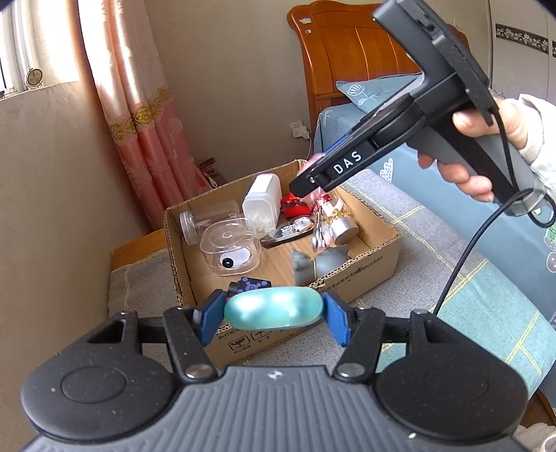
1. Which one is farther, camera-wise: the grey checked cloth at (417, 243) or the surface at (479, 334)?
The grey checked cloth at (417, 243), I'd say.
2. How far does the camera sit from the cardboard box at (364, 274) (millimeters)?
The cardboard box at (364, 274) sits about 270 millimeters away.
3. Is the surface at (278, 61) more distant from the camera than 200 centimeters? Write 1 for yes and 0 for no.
0
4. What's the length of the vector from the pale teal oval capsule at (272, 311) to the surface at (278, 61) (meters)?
Estimated: 1.430 meters.
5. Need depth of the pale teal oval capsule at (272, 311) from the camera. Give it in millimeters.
127 millimeters, roughly.
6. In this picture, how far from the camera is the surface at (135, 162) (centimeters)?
Approximately 60.0 centimeters.
